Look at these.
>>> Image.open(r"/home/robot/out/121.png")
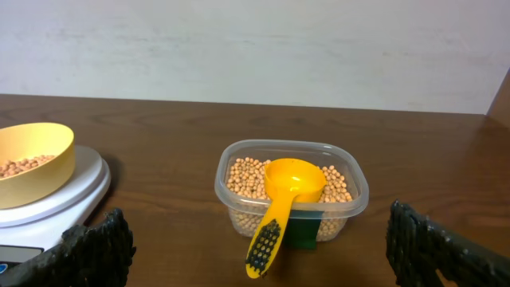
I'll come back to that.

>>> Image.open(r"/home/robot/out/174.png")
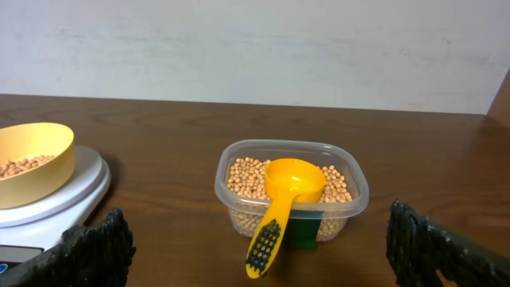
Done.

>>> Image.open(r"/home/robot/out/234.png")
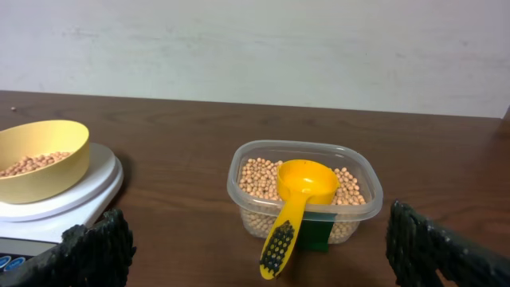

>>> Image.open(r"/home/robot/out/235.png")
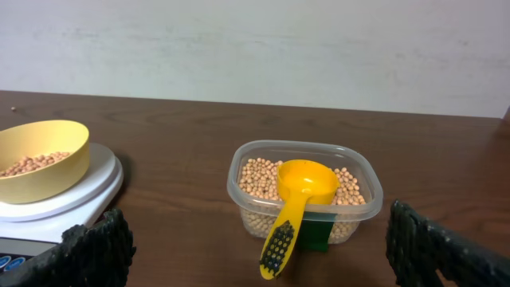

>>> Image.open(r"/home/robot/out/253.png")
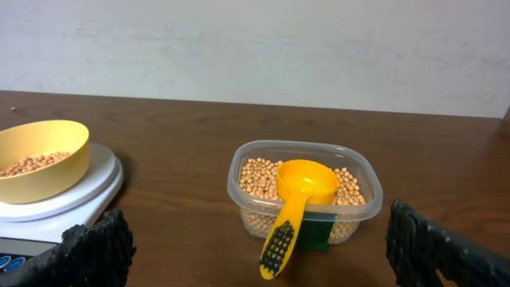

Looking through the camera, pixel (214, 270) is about 0.259 m away.
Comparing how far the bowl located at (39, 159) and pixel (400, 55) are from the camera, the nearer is the bowl located at (39, 159).
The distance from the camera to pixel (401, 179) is 0.397 m.
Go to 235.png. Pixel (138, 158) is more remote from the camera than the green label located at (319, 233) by 0.154 m.
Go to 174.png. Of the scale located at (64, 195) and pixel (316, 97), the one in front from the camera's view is the scale located at (64, 195).
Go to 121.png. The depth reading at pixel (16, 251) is 0.245 m.
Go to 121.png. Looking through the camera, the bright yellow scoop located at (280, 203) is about 0.236 m away.
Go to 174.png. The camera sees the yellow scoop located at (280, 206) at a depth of 0.232 m.
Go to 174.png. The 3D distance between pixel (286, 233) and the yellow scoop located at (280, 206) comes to 0.056 m.
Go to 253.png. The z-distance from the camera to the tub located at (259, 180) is 0.301 m.
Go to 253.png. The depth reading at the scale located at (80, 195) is 0.291 m.
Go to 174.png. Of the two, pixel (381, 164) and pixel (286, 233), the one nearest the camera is pixel (286, 233).
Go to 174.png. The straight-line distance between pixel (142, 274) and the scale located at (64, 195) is 0.130 m.
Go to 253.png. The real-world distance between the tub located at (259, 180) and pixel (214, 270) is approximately 0.105 m.
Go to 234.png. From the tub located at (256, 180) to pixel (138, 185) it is 0.179 m.
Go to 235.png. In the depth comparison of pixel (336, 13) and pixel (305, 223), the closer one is pixel (305, 223).
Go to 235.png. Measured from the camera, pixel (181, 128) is 0.511 m away.
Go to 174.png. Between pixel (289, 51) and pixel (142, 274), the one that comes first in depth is pixel (142, 274).
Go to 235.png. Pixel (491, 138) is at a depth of 0.524 m.
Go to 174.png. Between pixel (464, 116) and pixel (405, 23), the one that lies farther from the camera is pixel (464, 116).
